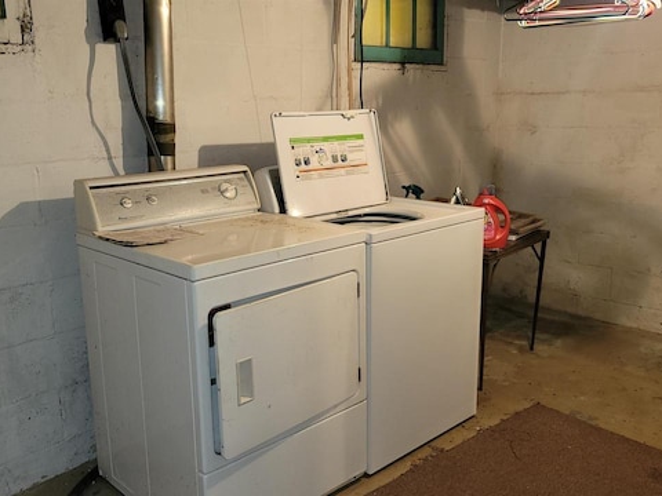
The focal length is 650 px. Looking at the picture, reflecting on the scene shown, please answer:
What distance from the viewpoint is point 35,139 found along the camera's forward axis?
207 centimetres

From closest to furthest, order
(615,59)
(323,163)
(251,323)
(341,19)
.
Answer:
1. (251,323)
2. (323,163)
3. (341,19)
4. (615,59)

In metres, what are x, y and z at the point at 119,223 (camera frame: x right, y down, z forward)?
(-0.66, -0.08, 2.01)

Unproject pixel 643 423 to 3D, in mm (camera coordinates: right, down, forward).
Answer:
(1263, 711, 2617)

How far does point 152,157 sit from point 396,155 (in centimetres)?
151

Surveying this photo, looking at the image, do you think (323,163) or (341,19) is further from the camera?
(341,19)

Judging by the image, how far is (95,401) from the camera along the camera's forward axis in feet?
7.15

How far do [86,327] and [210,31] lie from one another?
120 centimetres

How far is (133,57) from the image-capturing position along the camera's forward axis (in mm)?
2276

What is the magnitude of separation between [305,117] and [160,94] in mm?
545

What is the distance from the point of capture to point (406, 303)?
2.25 meters

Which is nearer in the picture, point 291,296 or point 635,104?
point 291,296

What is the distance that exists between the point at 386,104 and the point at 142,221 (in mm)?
1693

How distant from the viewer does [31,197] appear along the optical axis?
2.08m

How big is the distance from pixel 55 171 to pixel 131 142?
30cm

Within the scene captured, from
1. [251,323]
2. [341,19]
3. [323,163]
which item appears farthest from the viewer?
[341,19]

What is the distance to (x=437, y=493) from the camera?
85.0 inches

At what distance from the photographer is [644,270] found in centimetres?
356

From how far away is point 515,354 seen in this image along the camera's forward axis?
10.9ft

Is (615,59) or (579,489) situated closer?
(579,489)

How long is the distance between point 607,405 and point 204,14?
2304 millimetres

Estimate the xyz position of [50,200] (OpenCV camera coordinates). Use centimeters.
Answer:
(-92, -16, 212)

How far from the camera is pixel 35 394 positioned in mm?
2168
